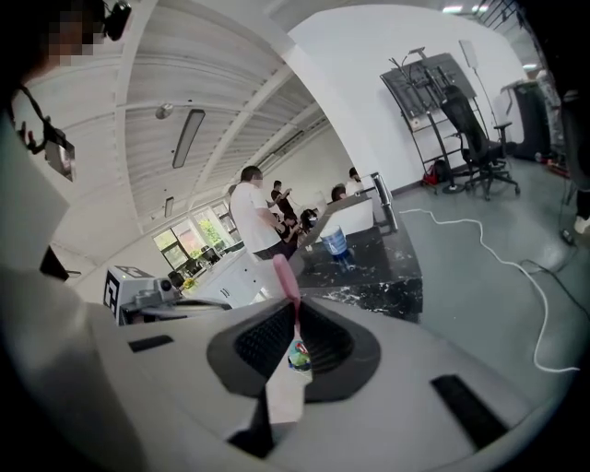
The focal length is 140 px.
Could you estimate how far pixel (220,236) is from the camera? ~5.12 metres.
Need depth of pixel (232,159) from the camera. ~3.68 metres.
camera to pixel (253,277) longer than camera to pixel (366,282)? Yes.
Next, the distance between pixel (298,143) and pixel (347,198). ~4.71 metres.
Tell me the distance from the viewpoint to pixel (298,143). ~4.74 metres.
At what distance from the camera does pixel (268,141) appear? ~3.83 metres.
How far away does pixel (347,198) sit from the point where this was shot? ~1.15 metres.
